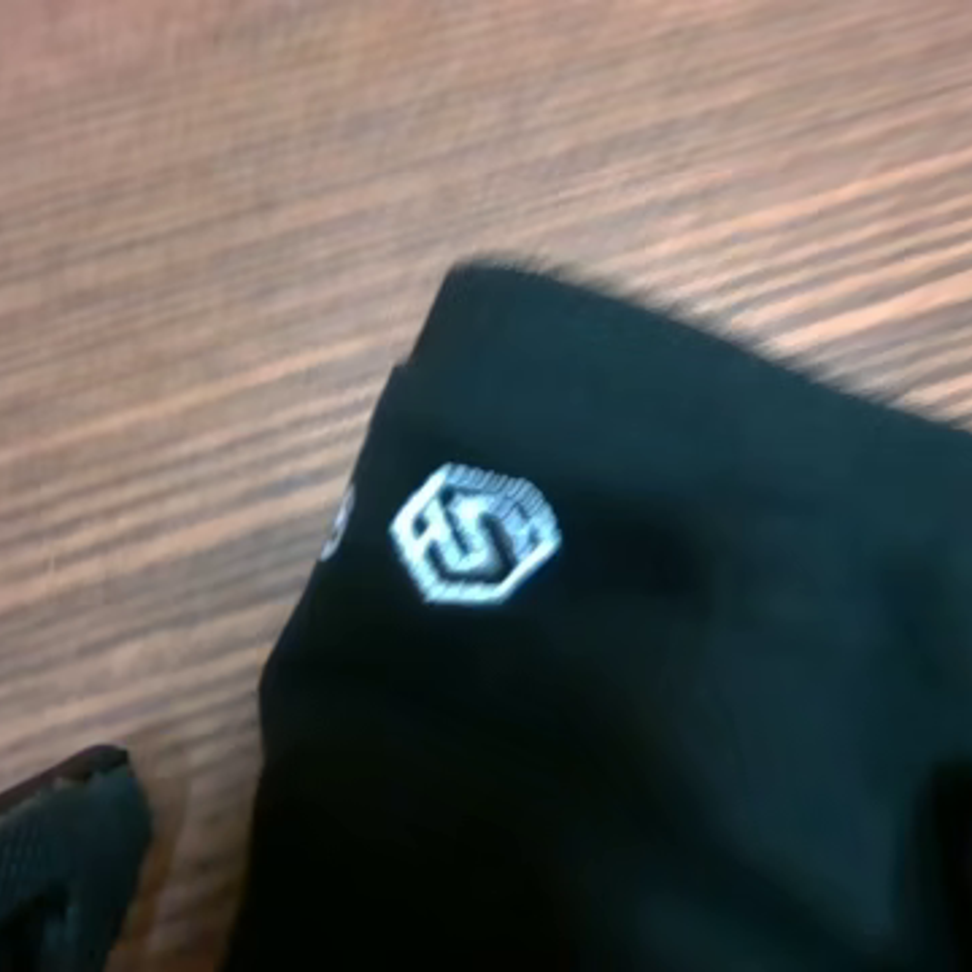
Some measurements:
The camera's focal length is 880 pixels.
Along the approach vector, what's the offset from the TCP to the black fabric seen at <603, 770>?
15mm from the fingertips.
